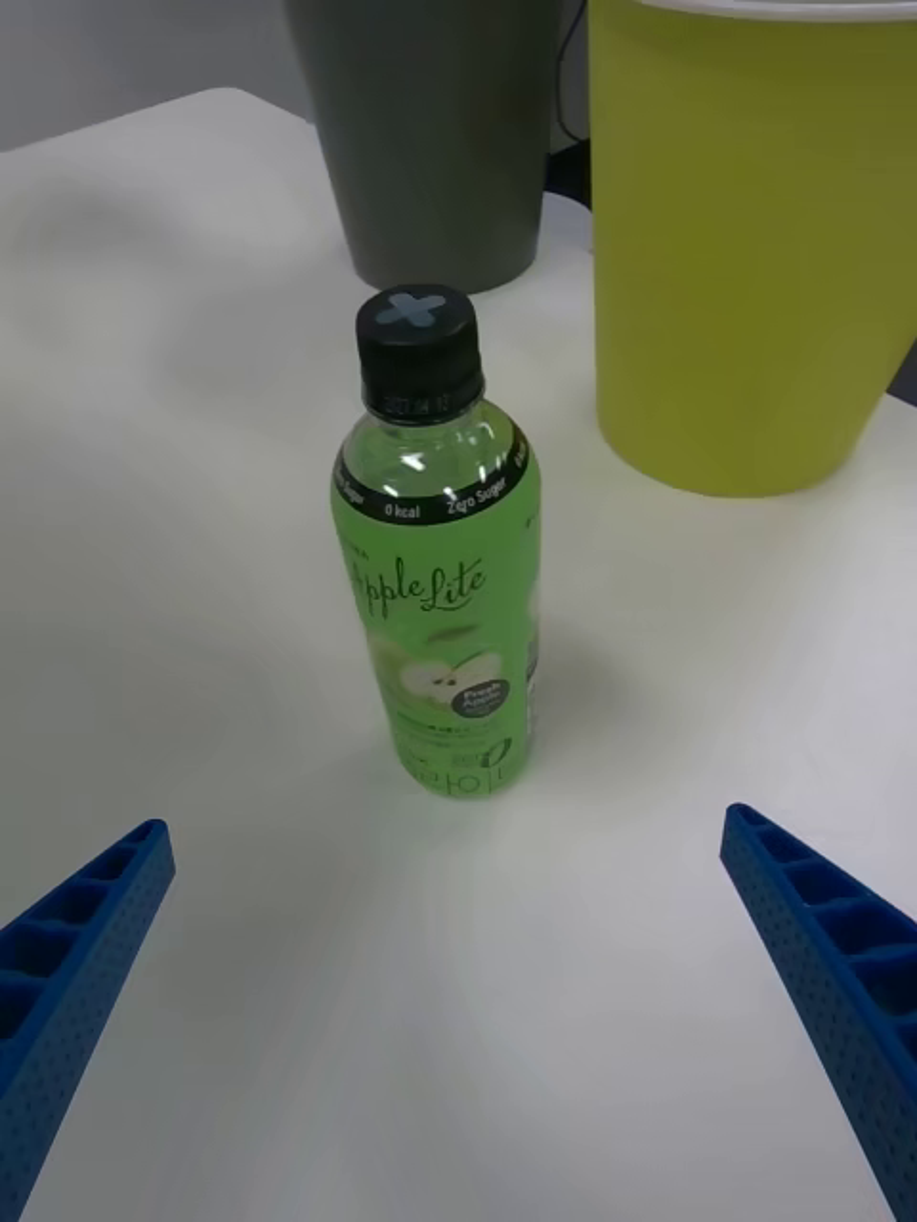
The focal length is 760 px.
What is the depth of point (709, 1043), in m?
0.258
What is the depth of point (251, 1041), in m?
0.264
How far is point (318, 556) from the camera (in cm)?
42.3
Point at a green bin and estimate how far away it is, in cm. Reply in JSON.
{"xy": [755, 247], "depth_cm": 31.3}
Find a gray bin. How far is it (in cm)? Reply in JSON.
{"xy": [440, 134], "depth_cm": 48.8}
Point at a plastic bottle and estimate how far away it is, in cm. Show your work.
Position in the image: (440, 573)
Edges: (339, 540), (539, 540)
Apparent size = 539 − 339 = 200 px
Real size ≈ 5.9 cm
Depth = focal length × real size ÷ apparent size = 760 × 5.9 ÷ 200 = 22.4 cm
